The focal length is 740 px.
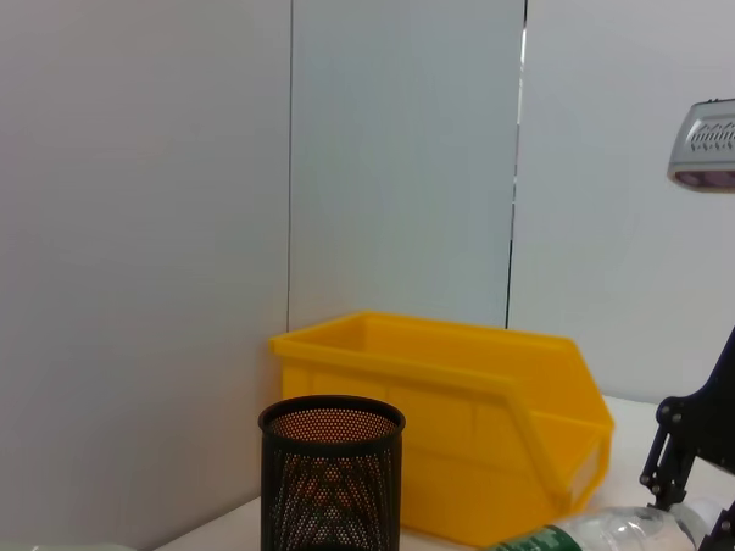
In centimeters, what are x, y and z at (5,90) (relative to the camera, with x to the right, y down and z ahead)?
(-17.9, -9.1, 36.9)

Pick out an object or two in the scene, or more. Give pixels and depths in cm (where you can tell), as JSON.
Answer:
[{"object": "black mesh pen holder", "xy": [332, 479]}, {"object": "grey wall panel", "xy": [395, 150], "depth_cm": 67.3}, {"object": "yellow trash can", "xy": [468, 406], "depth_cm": 46.5}]

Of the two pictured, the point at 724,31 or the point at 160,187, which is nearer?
the point at 160,187

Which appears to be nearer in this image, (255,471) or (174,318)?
(174,318)

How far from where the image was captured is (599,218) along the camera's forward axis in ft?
2.759

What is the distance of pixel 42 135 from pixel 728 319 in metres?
0.683

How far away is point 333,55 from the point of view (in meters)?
0.584

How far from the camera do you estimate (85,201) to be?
41.2 centimetres

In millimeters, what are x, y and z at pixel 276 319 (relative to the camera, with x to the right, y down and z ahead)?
(-69, 34, 559)

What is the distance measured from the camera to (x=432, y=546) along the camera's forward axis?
489 mm

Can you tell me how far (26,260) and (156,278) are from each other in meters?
0.086

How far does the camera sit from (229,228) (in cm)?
50.8

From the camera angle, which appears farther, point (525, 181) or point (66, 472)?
point (525, 181)

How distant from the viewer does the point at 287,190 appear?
555 millimetres

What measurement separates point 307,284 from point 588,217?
1.314 feet

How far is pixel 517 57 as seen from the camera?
855 mm

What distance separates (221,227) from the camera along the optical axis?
19.72 inches

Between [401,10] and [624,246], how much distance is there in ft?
1.211
